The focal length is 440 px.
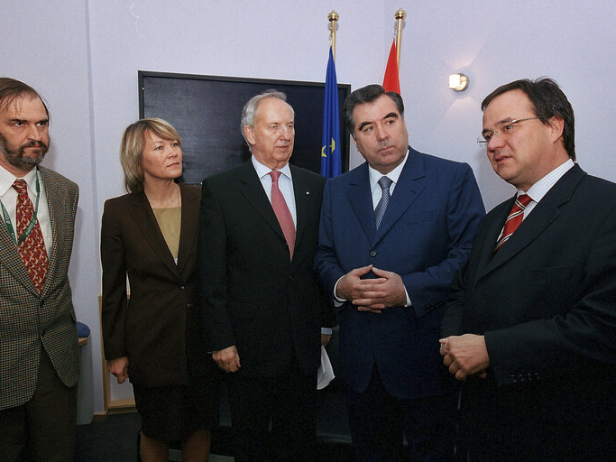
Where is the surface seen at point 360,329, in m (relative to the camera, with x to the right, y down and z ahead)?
(0.20, 0.38, 1.69)

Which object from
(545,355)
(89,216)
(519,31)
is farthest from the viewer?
(89,216)

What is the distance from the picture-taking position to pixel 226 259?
73.1 inches

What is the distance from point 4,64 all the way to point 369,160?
2.84 metres

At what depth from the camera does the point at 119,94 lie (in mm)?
3413

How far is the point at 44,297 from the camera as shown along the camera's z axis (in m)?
1.77

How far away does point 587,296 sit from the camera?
111 centimetres

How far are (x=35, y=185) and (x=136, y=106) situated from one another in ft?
5.77

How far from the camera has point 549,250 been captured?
3.92ft

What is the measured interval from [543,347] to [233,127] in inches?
115

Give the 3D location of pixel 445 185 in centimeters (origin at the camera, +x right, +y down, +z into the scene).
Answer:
(53, -17, 169)

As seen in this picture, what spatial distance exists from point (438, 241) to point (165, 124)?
4.49ft

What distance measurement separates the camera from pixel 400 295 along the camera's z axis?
156 cm

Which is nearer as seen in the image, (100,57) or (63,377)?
(63,377)

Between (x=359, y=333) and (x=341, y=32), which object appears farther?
(x=341, y=32)

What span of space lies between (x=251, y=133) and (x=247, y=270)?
0.62 meters

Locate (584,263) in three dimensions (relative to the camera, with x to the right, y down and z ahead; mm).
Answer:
(714, 85, 1138)

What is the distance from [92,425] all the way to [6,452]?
64.6 inches

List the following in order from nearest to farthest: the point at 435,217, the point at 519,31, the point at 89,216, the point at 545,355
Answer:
the point at 545,355, the point at 435,217, the point at 519,31, the point at 89,216

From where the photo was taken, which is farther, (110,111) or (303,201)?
(110,111)

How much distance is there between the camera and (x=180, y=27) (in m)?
3.52

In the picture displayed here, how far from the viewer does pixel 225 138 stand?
353 centimetres

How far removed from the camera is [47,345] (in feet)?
5.88
